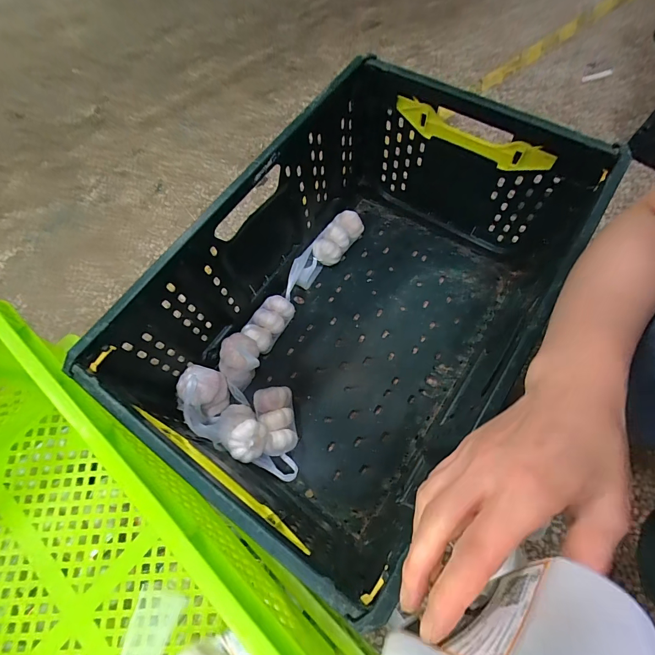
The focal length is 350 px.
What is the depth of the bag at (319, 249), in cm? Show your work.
Endpoints: (359, 215), (284, 295)
Real size ≈ 21.7 cm
Size in pixels = √((359 − 284)² + (295 − 215)²) = 110 px
Distance from the camera = focal length × real size ÷ size in pixels = 350 × 21.7 ÷ 110 = 69.0 cm
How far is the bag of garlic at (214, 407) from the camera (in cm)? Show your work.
Endpoints: (182, 374), (255, 460)
Real size ≈ 17.8 cm
Size in pixels = √((255 − 182)² + (460 − 374)²) = 113 px
Distance from the camera = focal length × real size ÷ size in pixels = 350 × 17.8 ÷ 113 = 55.1 cm
